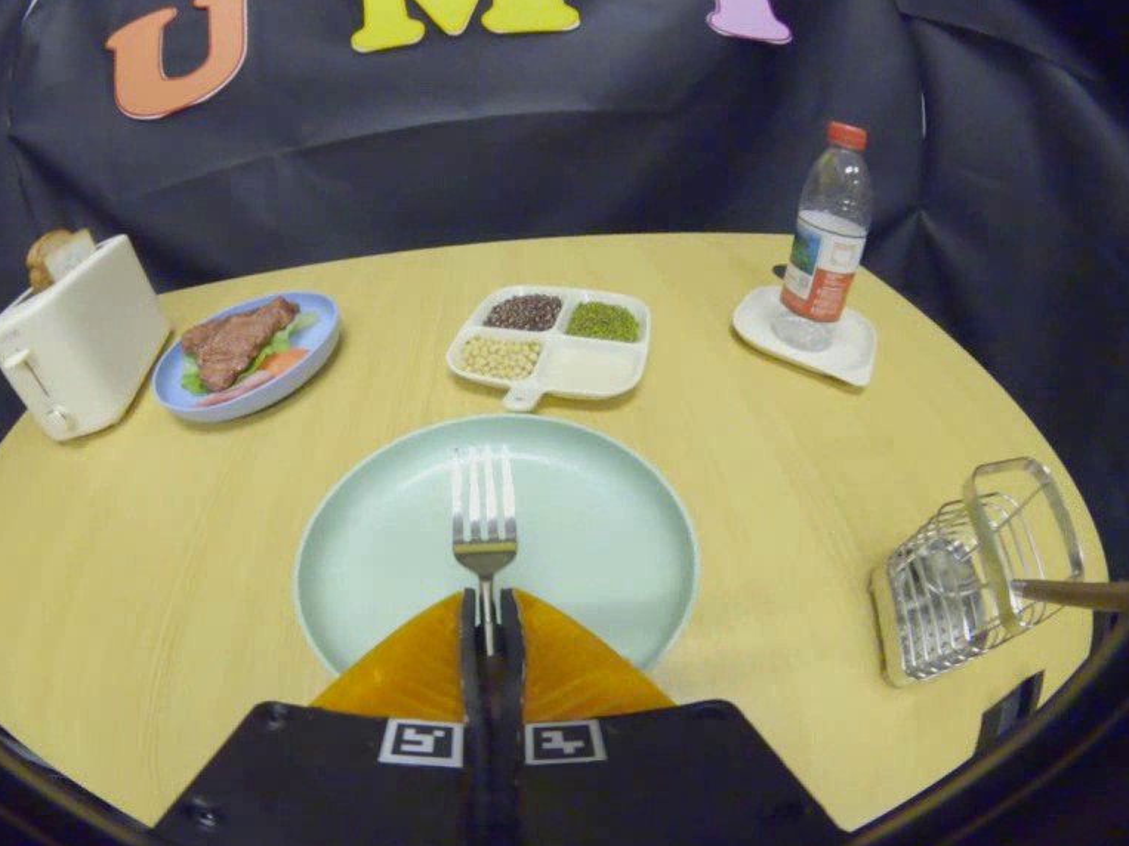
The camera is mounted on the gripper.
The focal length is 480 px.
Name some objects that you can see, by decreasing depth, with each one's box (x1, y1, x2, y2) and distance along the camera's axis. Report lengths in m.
1. blue plate: [151, 291, 339, 423], 0.419 m
2. steak: [183, 297, 299, 392], 0.397 m
3. white divided tray: [447, 285, 651, 411], 0.371 m
4. white saucer: [732, 285, 877, 388], 0.351 m
5. plastic water bottle: [771, 121, 873, 352], 0.281 m
6. light green plate: [294, 414, 698, 673], 0.240 m

